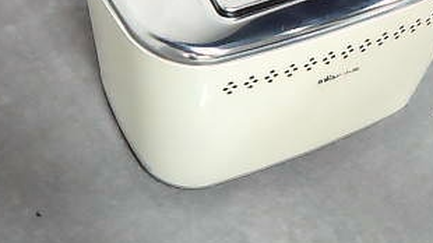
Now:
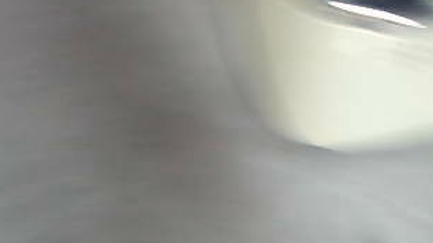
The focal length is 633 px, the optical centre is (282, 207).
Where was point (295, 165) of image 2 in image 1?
[169, 211]
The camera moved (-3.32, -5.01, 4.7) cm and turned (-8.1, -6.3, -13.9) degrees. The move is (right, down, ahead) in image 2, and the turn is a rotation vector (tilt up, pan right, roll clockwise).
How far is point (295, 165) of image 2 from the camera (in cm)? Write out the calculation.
Match in image 1: (169, 211)
Lens distortion: small
Corrected for the turn = (169, 211) rotated by (8.1, 6.3, 13.9) degrees = (251, 103)
Shift in y = 103 - 165 = -62 px
Pixels from centre = 103 - 207 = -104 px
Depth = (focal length * move down - pixels from centre * move ahead) / shift = (633 * (-5.01) - (-104) * 4.7) / (-62) = (-3171.33 - (-488.8)) / (-62) = -2682.53 / (-62) = 43.3 cm
